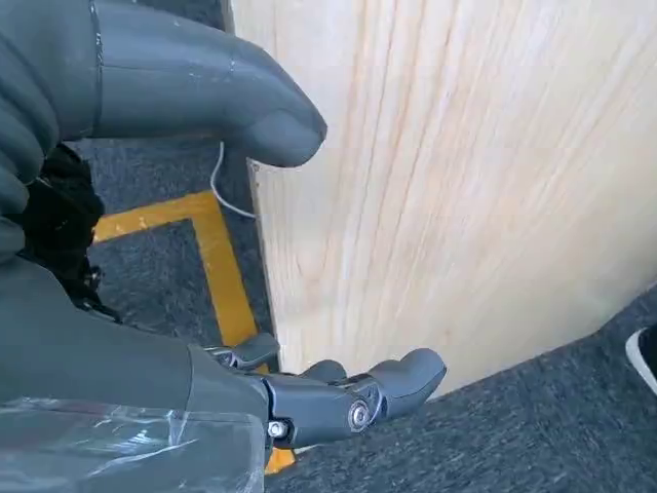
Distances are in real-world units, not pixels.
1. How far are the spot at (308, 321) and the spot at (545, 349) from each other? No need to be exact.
Approx. 62 cm.
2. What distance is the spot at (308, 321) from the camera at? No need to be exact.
Approx. 33 cm.
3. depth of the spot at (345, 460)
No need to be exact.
Approx. 65 cm.
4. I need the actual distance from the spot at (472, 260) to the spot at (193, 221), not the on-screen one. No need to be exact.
Approx. 64 cm.
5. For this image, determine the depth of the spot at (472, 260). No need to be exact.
Approx. 36 cm.
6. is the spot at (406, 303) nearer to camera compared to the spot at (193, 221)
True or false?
True.
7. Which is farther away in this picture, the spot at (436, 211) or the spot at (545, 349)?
The spot at (545, 349).
